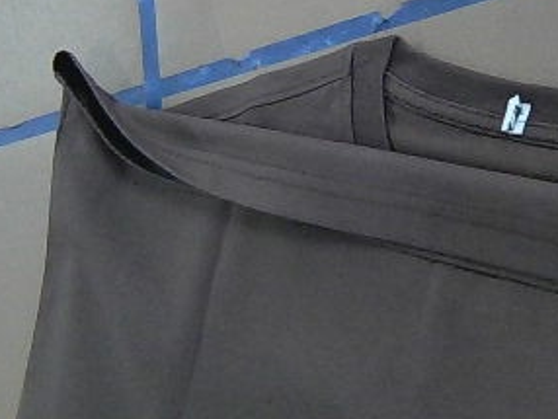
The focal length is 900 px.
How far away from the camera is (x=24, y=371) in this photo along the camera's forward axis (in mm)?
470

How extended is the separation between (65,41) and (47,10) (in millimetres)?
25

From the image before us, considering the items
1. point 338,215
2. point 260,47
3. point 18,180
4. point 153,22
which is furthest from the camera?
point 18,180

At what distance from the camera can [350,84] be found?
0.384 m

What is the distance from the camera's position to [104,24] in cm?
47.3

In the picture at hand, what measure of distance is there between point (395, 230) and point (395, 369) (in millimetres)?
55

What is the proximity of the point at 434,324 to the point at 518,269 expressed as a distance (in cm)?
4.0

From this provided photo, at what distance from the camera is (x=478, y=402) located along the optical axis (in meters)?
0.338

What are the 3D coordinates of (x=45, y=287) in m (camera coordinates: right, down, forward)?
(-0.115, 0.039, 0.469)

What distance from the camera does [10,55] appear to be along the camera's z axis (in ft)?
1.667

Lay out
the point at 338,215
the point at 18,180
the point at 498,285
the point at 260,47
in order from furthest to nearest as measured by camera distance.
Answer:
the point at 18,180 > the point at 260,47 > the point at 338,215 > the point at 498,285

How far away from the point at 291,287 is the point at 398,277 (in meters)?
0.052

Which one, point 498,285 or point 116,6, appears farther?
point 116,6

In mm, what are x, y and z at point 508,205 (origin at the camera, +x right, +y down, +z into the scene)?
(88, -1, 341)

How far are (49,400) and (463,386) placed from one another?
0.215 meters

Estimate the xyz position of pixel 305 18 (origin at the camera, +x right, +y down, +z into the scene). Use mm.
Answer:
(12, -86, 406)

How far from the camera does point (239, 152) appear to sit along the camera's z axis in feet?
1.353

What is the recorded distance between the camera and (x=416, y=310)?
0.356m

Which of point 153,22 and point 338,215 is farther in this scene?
point 153,22

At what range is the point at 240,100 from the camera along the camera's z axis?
418 mm

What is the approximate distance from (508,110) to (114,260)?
0.205 meters

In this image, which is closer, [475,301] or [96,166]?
[475,301]

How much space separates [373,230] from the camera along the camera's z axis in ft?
1.213
